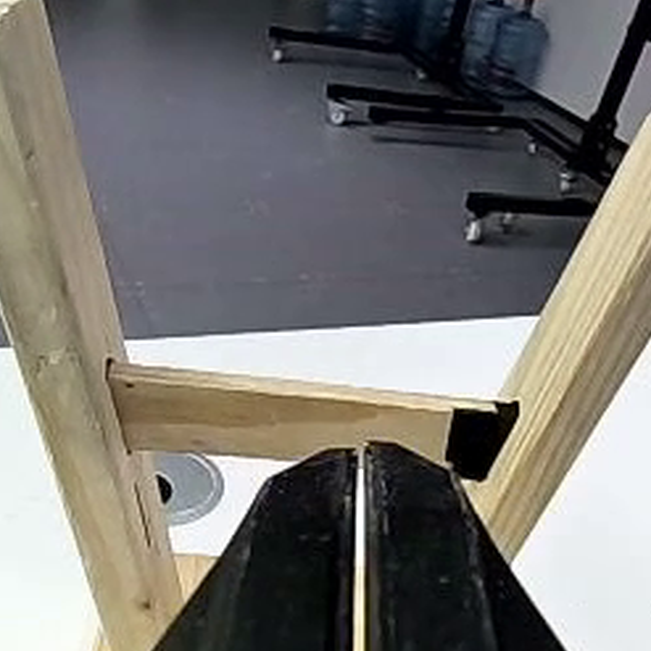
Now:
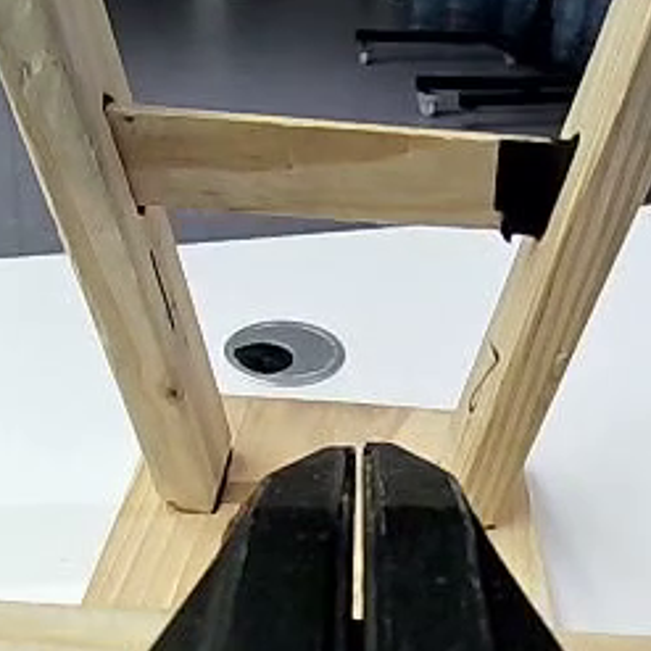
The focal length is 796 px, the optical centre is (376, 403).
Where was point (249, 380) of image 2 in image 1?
hidden
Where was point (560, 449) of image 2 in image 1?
hidden
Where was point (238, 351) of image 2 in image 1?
hidden
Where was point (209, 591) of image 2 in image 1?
on the gripper
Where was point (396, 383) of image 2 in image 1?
hidden
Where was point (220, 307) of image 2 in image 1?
hidden
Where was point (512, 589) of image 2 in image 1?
on the gripper
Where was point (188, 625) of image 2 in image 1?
on the gripper
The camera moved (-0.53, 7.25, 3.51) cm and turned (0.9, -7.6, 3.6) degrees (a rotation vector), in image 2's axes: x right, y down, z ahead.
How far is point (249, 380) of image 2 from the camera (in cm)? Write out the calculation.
Same point in image 1: hidden, so can't triangulate
Estimated depth: about 32.2 cm
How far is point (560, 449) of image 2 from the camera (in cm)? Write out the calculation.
Same point in image 1: hidden, so can't triangulate
Estimated depth: about 30.3 cm
